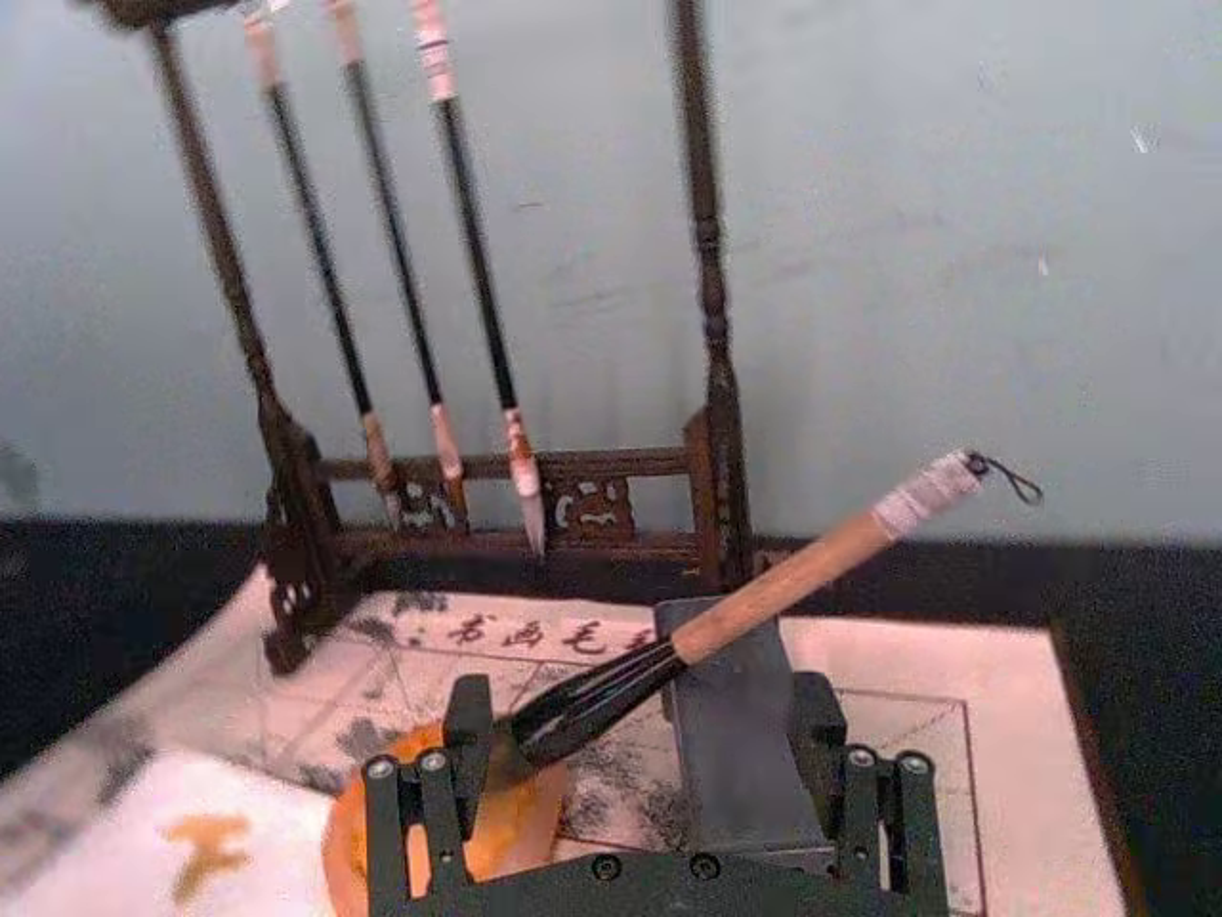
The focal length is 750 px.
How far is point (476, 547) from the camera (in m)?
0.405
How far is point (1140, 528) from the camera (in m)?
0.406
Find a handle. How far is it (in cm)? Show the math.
Pixel: (930, 491)
Edges: (676, 652), (975, 464)
Size in pixels = √((975 − 676)² + (652 − 464)²) = 353 px
Real size ≈ 11.4 cm
Depth = focal length × real size ÷ size in pixels = 750 × 11.4 ÷ 353 = 24.2 cm
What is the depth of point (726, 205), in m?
0.411
